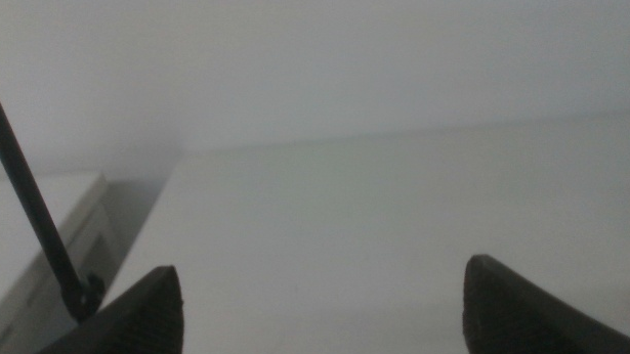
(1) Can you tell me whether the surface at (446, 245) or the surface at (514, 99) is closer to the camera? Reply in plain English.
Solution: The surface at (446, 245), it seems.
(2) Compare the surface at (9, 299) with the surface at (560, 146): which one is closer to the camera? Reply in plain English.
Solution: The surface at (9, 299) sits closer.
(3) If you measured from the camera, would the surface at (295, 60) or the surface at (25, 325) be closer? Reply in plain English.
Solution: Pretty sure it's the surface at (25, 325).
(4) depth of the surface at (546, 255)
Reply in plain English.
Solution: Around 16.0 inches.
